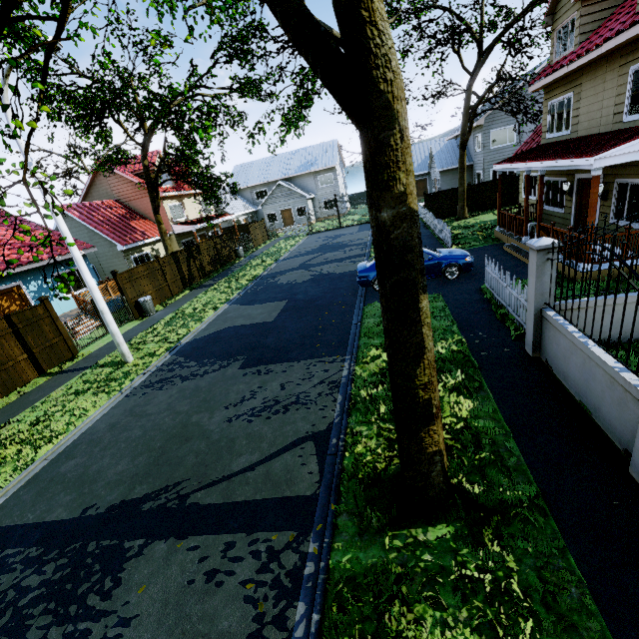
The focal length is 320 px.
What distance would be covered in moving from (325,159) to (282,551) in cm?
4360

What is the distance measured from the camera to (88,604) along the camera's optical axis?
4.25 meters

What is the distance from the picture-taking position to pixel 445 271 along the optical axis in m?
12.2

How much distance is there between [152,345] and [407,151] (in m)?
12.6

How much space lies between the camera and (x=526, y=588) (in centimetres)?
339

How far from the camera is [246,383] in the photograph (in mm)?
8633

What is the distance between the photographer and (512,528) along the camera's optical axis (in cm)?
395

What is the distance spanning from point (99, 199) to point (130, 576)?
29.9m

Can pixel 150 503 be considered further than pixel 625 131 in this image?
No

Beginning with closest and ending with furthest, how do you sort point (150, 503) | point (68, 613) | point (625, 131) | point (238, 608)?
point (238, 608) < point (68, 613) < point (150, 503) < point (625, 131)

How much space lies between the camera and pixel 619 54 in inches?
375

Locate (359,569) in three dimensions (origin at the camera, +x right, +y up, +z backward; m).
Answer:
(0.50, -3.11, -3.97)

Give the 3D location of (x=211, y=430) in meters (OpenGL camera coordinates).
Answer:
(-2.40, -2.47, -7.09)

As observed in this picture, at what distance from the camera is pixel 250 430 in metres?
6.82

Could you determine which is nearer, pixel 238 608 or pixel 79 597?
pixel 238 608

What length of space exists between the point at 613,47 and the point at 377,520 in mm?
13885

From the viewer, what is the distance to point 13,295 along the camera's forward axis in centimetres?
1542

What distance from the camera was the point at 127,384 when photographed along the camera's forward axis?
395 inches

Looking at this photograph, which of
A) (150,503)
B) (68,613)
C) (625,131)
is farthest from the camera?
(625,131)

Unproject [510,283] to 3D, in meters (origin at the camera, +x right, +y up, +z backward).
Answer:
(5.05, 0.96, -8.44)

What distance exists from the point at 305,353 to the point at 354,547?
5.73 m

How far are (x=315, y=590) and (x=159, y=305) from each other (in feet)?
56.5
